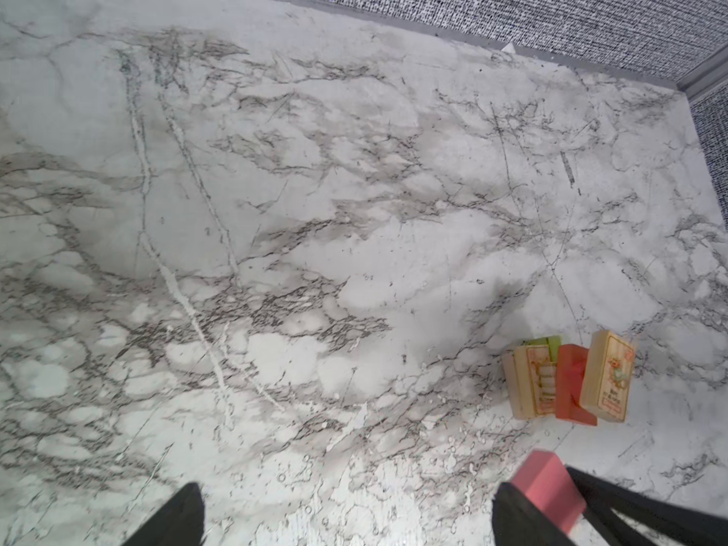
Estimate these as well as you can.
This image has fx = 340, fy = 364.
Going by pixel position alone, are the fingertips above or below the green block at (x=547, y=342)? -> below
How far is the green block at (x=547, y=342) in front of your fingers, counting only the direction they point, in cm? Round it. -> 21cm
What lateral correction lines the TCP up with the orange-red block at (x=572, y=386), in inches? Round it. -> right 7in
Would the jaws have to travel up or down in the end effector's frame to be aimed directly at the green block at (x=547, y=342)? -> down
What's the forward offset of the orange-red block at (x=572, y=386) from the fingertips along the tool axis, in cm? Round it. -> 16cm
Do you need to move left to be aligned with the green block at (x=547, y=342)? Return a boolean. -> false
